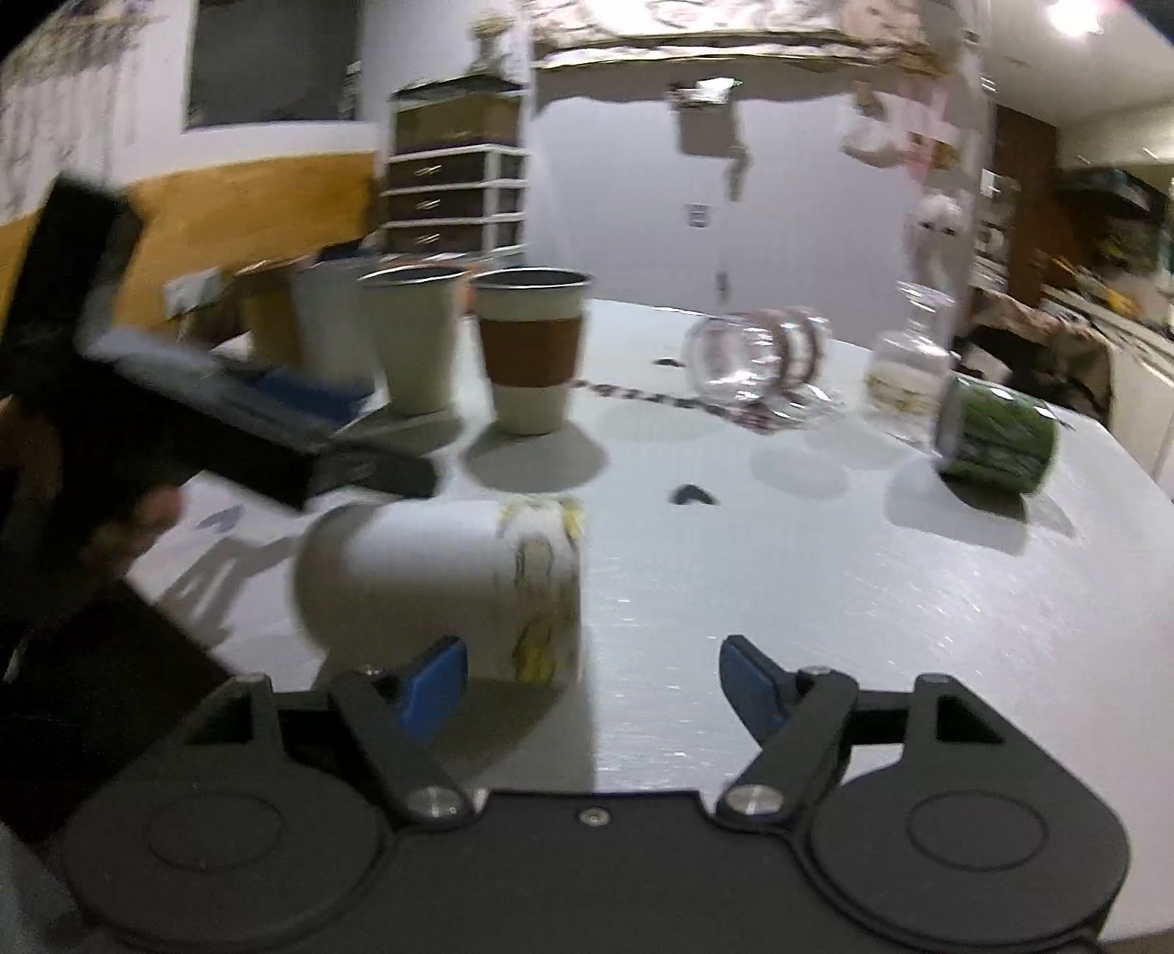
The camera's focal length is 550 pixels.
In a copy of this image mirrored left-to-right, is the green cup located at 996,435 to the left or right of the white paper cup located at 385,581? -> left
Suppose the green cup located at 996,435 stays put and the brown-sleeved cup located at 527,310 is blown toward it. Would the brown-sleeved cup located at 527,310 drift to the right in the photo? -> yes
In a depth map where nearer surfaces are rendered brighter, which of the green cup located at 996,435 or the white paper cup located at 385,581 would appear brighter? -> the white paper cup
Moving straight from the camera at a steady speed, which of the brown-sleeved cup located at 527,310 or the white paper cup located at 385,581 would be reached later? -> the brown-sleeved cup
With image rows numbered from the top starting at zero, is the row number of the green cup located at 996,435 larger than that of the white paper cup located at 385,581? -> no
